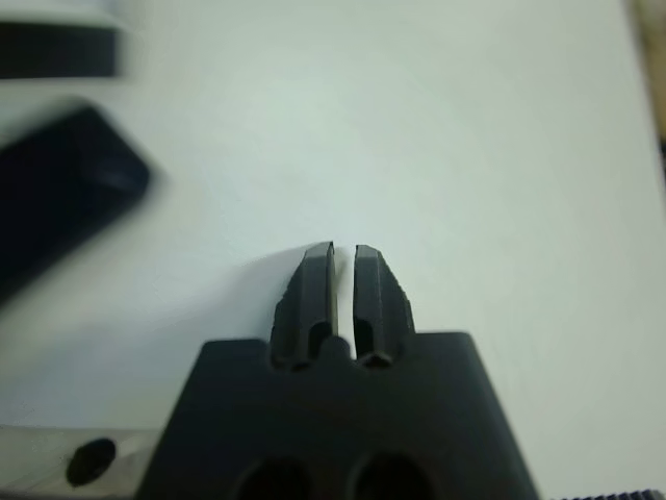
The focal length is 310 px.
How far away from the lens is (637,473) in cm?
25.2

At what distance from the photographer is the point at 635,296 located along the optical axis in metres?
0.275
